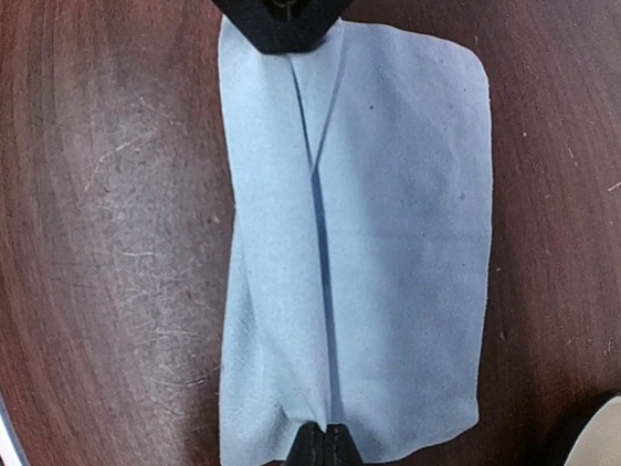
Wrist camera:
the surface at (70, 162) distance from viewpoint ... 3.7 in
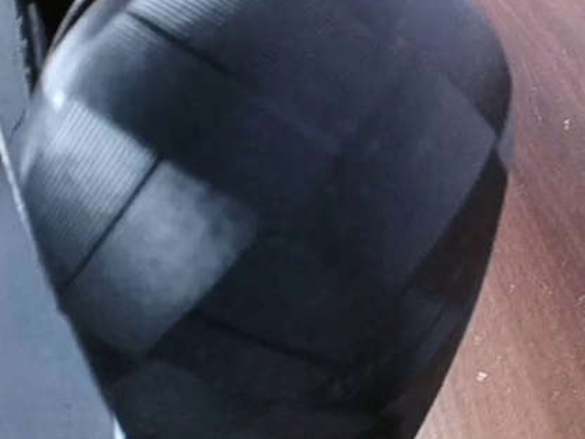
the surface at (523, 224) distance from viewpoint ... 11.9 in
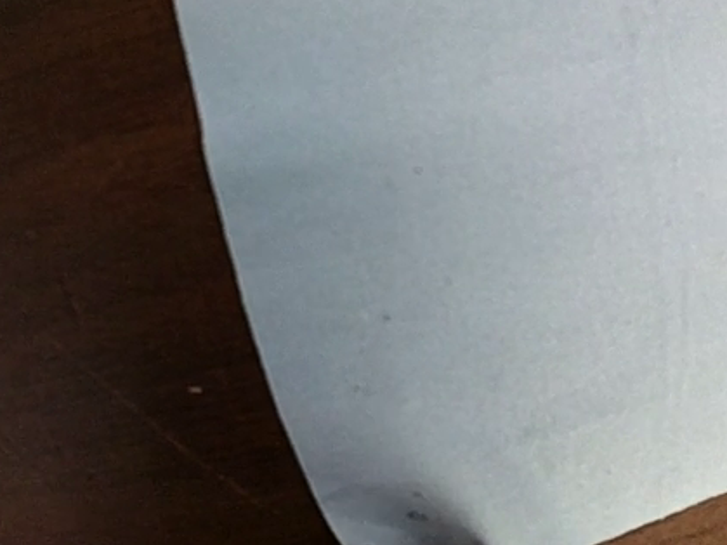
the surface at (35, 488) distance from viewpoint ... 3.3 in
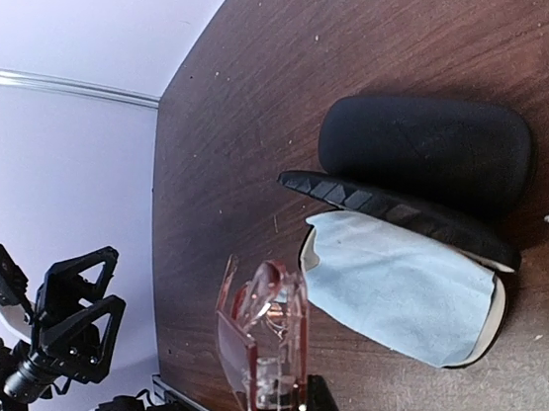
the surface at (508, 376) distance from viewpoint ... 5.5 in
